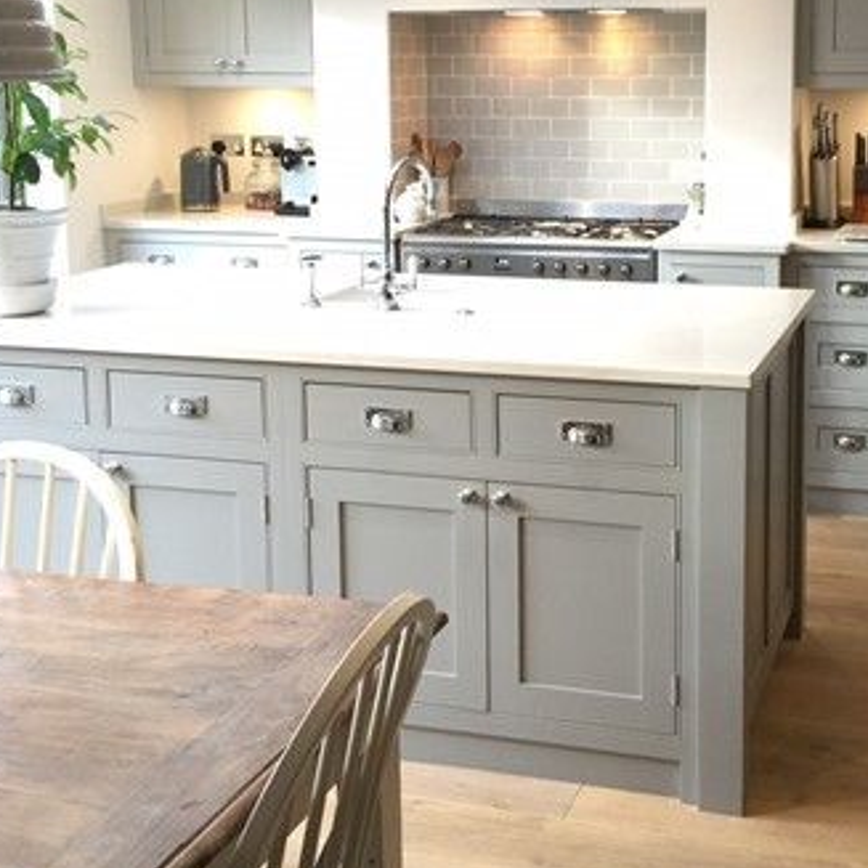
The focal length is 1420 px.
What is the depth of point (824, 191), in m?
5.152
